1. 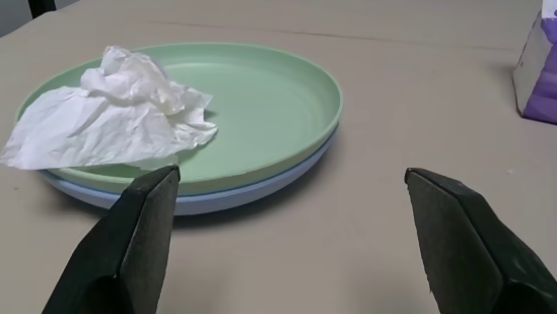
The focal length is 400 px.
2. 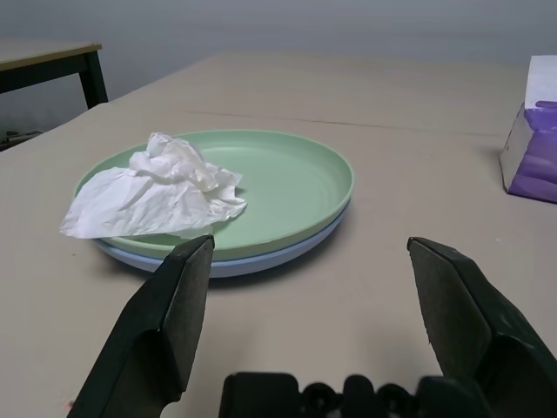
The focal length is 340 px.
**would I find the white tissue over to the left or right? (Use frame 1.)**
left

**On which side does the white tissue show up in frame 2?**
left

